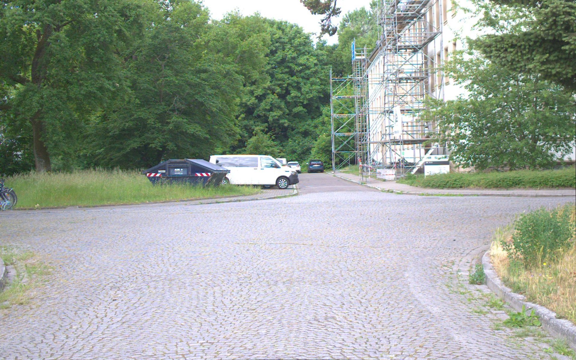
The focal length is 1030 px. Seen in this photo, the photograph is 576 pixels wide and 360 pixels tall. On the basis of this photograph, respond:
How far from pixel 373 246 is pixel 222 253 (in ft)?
8.96

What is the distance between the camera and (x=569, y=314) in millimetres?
9628

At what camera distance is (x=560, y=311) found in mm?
9945

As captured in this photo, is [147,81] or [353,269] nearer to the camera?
[353,269]

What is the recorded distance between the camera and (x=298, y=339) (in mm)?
9196

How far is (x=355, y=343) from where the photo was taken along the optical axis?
346 inches

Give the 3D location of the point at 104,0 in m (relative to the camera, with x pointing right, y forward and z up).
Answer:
(-10.40, 58.94, 10.03)

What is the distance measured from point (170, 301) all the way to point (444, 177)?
119 feet

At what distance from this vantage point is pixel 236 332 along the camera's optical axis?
9.59m

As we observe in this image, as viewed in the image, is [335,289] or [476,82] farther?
[476,82]

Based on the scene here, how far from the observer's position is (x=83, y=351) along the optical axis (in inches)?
349

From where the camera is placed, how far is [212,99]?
7289 centimetres

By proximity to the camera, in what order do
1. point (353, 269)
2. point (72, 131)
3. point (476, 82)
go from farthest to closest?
1. point (72, 131)
2. point (476, 82)
3. point (353, 269)

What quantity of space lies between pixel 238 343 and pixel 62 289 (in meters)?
5.46

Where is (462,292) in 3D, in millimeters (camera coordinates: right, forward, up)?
(2102, 12255, -1372)

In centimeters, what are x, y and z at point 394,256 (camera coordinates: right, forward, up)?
(171, 1632, -126)

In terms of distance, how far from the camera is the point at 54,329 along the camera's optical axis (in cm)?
1023

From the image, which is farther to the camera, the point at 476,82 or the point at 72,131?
the point at 72,131

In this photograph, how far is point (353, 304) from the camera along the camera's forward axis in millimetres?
11325

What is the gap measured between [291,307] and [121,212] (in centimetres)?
2295

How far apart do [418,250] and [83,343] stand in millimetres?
9216

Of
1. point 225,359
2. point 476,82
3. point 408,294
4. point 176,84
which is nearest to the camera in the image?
point 225,359

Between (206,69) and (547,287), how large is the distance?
66541 mm
